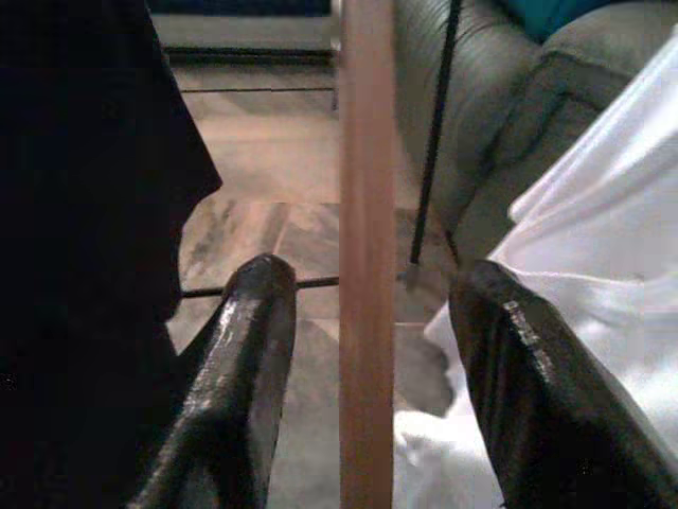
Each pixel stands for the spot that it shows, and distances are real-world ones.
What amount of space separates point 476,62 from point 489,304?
727 mm

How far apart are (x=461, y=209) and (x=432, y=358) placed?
30.1cm

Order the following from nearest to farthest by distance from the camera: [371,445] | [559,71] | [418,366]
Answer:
[371,445] < [559,71] < [418,366]

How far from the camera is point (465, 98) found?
718mm

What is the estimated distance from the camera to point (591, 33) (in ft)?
1.80

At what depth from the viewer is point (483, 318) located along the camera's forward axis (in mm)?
82

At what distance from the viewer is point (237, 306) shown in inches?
2.94

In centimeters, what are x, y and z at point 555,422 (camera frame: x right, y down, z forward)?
(3.0, 2.4, 6.0)

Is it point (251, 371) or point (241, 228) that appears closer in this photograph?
point (251, 371)

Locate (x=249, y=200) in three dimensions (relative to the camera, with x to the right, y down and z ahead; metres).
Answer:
(-0.208, -0.110, 1.016)

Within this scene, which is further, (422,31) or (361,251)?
(422,31)

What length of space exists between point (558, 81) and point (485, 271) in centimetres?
60.5

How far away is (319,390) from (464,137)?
1.684ft

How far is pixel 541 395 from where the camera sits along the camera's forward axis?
0.06m

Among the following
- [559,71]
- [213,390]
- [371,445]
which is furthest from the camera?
[559,71]

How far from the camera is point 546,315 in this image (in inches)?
2.83

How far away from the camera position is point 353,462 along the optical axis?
0.265 feet

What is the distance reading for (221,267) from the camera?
0.91 m

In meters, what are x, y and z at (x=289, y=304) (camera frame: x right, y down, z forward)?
(-0.010, 0.012, 0.092)

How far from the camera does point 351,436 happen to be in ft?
0.26

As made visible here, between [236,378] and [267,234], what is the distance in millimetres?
917

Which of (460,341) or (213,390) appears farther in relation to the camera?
(460,341)

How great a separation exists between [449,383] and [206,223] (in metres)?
0.61
